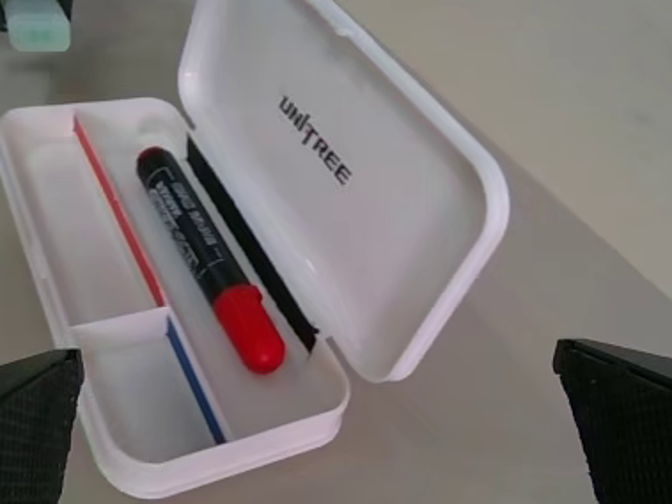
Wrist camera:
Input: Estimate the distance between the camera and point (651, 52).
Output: The depth of point (651, 52) is 54.7 centimeters.
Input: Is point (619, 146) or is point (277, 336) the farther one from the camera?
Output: Of point (619, 146) and point (277, 336), the more distant from the viewpoint is point (619, 146).
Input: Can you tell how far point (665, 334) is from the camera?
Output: Seen from the camera, point (665, 334) lies at a depth of 30.4 centimeters.
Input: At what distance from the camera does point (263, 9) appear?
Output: The photo places point (263, 9) at a depth of 25.6 centimeters.
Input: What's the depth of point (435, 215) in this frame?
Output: The camera is separated from point (435, 215) by 19.6 centimeters.
